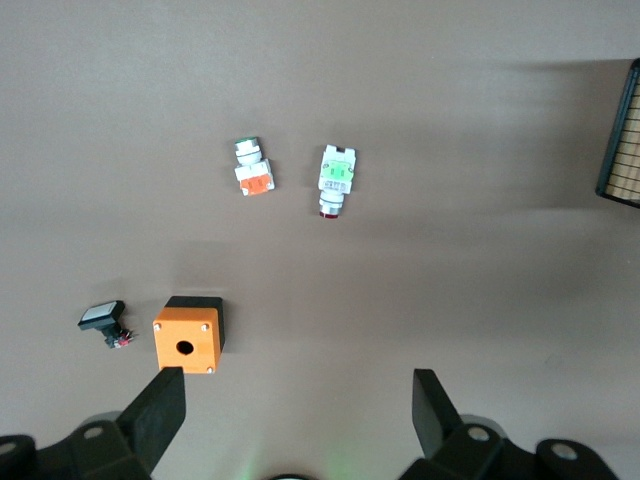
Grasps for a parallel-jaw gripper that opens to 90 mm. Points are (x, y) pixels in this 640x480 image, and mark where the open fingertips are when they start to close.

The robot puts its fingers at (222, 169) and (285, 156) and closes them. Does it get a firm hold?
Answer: Yes

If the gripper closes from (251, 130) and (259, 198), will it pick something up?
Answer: Yes

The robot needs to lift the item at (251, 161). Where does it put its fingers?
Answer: [[230, 170], [277, 159]]

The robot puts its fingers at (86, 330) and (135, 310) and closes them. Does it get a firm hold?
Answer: Yes

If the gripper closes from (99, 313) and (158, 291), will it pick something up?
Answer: No

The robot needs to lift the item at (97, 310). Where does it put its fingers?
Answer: [[95, 335], [135, 310]]

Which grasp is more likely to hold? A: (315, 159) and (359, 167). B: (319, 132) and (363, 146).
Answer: A

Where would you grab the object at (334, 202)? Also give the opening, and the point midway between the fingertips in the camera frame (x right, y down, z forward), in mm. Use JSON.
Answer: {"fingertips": [[310, 177], [357, 185]], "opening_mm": 57, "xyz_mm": [13, -75, 466]}

